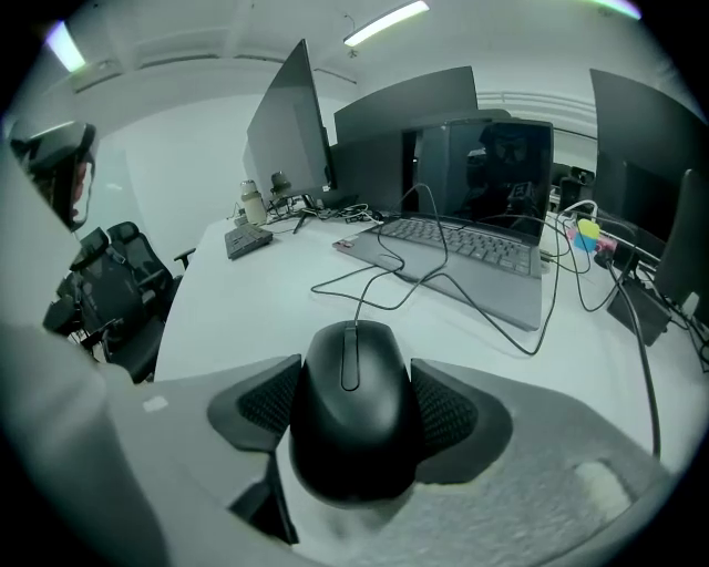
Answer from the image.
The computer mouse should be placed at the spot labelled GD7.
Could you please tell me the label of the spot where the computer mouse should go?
Spot GD7
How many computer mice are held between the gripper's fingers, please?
Just one
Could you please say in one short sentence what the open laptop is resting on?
The open laptop is resting on the desk.
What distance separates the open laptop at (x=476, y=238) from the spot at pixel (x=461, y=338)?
8.2 inches
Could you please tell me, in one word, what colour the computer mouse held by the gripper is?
Black
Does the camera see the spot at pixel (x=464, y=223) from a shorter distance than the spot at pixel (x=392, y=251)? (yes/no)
no
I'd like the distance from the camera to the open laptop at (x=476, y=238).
9.4 inches
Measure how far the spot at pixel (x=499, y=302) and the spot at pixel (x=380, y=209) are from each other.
16.7 inches
